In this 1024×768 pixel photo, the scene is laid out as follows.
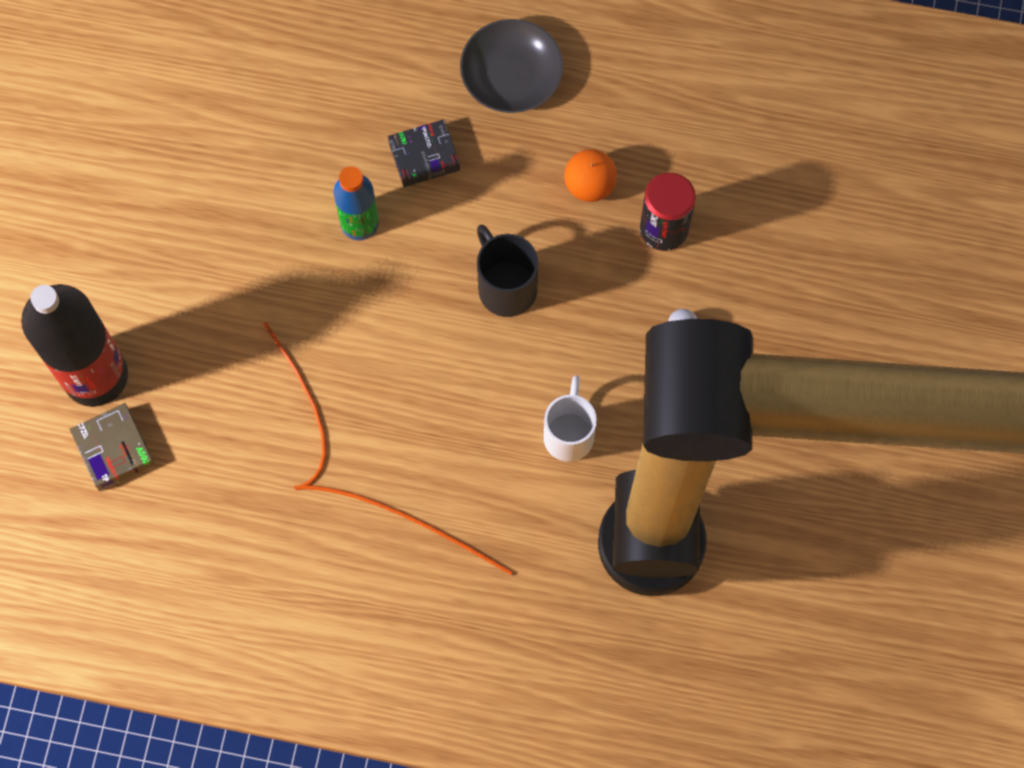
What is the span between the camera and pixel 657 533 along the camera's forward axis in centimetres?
243.6

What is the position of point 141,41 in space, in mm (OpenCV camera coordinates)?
(-513, -475, 2878)

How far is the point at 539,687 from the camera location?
103.03 inches

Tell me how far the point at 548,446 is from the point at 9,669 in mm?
740

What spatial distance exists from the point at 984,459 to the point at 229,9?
3.931 feet

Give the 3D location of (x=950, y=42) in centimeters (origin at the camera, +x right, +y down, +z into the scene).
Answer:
(60.7, -47.3, 287.4)

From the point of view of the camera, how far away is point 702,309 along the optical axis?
2.762 meters

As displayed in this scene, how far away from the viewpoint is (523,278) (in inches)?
109.10

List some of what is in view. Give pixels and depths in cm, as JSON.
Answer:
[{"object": "can", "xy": [667, 211], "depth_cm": 267.2}, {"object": "mug", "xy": [506, 273], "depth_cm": 277.3}]

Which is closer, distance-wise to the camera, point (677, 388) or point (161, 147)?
point (677, 388)

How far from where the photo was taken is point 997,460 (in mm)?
2701

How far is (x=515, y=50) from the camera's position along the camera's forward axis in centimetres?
286.8

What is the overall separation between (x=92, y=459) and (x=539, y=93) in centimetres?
77.9

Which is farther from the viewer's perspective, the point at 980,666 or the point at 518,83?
the point at 518,83

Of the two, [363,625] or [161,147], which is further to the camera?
[161,147]

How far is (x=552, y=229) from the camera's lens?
9.172ft

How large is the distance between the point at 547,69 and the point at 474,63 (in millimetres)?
101

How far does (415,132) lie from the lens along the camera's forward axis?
281.0 centimetres
